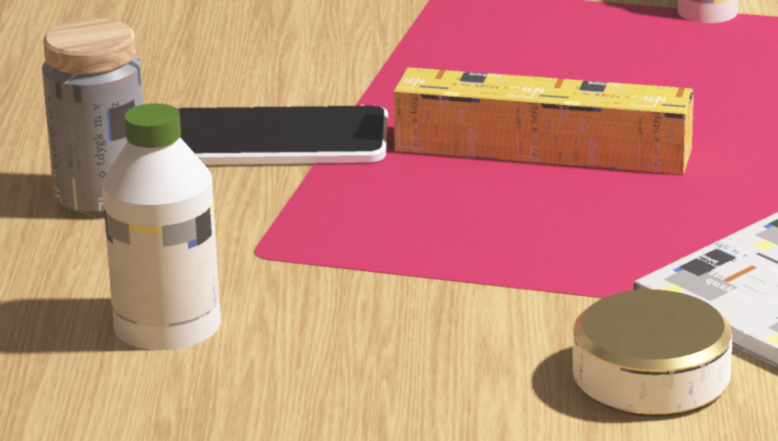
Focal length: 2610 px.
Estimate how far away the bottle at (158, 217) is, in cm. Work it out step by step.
Actual span: about 13.9 cm
Endpoints: (151, 103), (168, 349)
Apparent span = sqrt((168 - 151)^2 + (349 - 103)^2) = 247 px
Depth = focal length * actual span / apparent span = 2610 * 13.9 / 247 = 146.9 cm
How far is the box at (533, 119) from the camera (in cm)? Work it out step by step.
Actual span: about 19.0 cm
Endpoints: (393, 109), (690, 132)
Apparent span = sqrt((690 - 393)^2 + (132 - 109)^2) = 298 px
Depth = focal length * actual span / apparent span = 2610 * 19.0 / 298 = 166.4 cm
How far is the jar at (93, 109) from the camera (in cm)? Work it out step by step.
Actual span: about 12.1 cm
Endpoints: (87, 18), (102, 215)
Apparent span = sqrt((102 - 87)^2 + (215 - 18)^2) = 198 px
Depth = focal length * actual span / apparent span = 2610 * 12.1 / 198 = 159.5 cm
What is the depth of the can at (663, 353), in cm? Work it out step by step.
Actual span: about 8.3 cm
Endpoints: (573, 353), (730, 353)
Apparent span = 730 - 573 = 157 px
Depth = focal length * actual span / apparent span = 2610 * 8.3 / 157 = 138.0 cm
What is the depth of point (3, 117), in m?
1.745
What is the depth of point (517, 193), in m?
1.623
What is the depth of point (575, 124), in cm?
164.1
